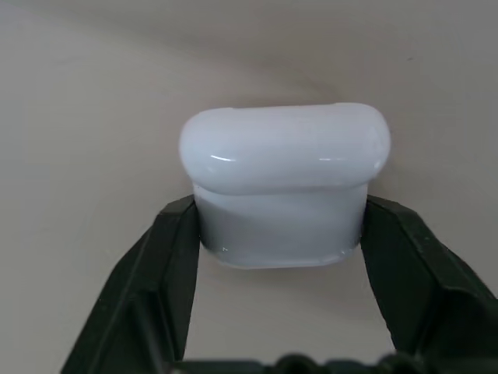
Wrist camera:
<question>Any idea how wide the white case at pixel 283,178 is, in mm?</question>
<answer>47 mm or so.</answer>
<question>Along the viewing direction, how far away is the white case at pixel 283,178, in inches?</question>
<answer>The white case at pixel 283,178 sits about 2.8 in away.</answer>
